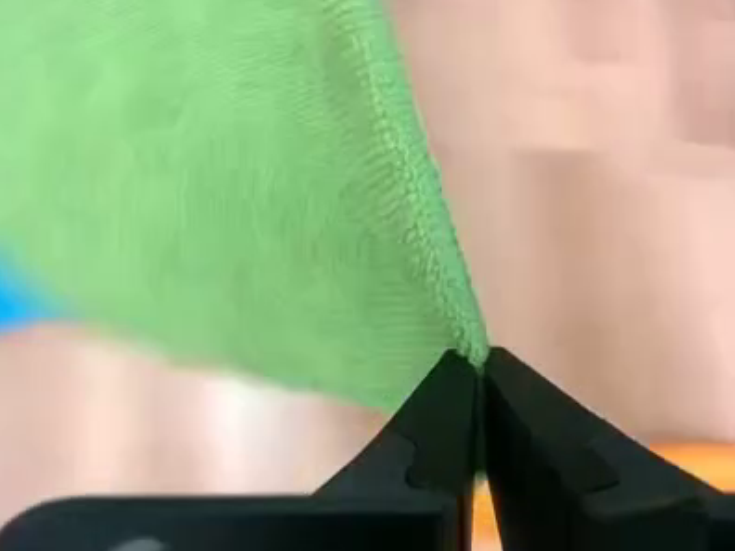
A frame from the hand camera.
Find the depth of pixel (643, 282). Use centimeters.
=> 45.4 centimeters
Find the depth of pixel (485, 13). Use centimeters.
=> 48.9 centimeters
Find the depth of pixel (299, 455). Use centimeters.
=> 43.0 centimeters
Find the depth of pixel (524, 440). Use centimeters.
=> 7.3 centimeters
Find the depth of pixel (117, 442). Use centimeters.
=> 43.1 centimeters
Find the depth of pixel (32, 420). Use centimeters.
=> 43.3 centimeters
